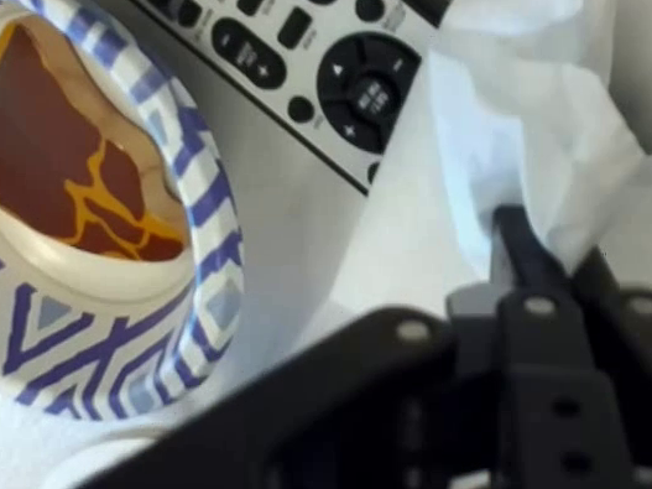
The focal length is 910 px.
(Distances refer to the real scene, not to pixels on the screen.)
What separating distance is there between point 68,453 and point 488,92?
9.48 inches

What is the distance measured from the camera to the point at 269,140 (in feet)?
0.81

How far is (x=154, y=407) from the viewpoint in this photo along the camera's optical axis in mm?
263

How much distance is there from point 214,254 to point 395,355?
0.12 metres

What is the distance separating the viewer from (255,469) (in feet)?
0.32

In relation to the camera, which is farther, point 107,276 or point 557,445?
point 107,276

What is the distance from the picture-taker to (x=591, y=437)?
0.307 ft

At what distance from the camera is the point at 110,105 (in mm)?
246

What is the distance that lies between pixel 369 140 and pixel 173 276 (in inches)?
3.66

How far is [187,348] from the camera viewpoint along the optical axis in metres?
0.24

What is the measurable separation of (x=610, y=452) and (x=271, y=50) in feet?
0.46

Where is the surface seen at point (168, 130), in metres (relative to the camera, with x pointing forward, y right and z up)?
(0.212, -0.036, 0.027)

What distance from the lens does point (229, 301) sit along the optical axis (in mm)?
233

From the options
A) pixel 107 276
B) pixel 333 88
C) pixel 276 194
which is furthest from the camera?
pixel 107 276

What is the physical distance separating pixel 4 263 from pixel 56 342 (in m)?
0.03

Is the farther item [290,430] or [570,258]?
[570,258]

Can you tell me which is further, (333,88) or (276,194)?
(276,194)

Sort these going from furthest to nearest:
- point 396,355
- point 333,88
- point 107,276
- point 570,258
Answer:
point 107,276
point 333,88
point 570,258
point 396,355

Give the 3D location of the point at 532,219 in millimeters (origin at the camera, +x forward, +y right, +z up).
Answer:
(154, 36, 4)

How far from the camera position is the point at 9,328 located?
297 millimetres

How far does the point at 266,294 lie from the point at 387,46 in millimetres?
103

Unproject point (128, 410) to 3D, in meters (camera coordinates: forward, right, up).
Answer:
(0.269, -0.057, -0.047)

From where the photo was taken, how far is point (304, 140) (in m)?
0.22
